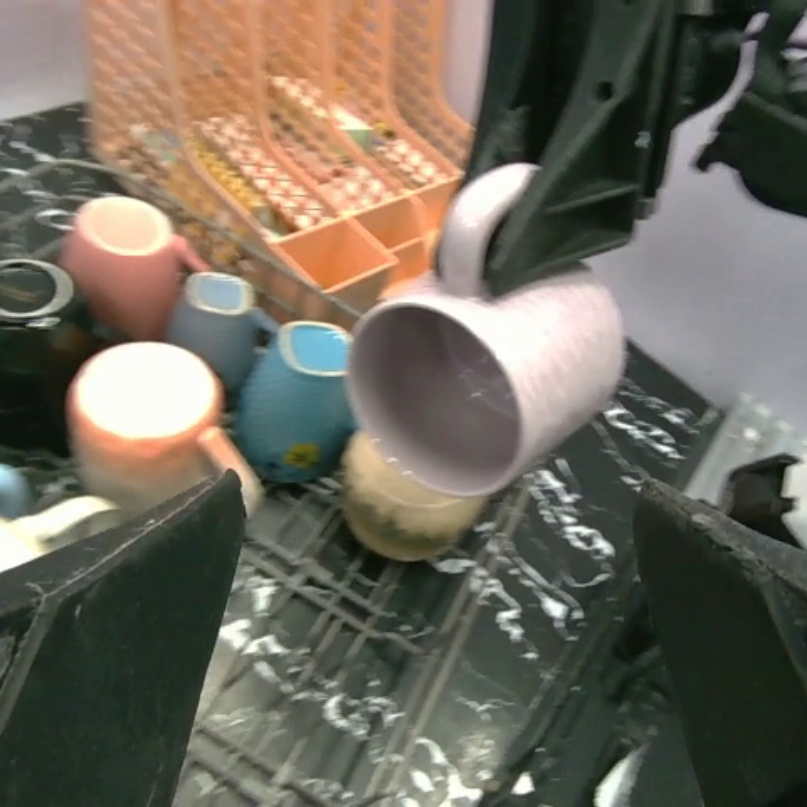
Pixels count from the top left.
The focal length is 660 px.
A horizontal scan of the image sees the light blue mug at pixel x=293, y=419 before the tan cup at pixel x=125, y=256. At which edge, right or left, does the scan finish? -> left
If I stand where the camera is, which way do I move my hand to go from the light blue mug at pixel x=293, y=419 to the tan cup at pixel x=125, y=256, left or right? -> left
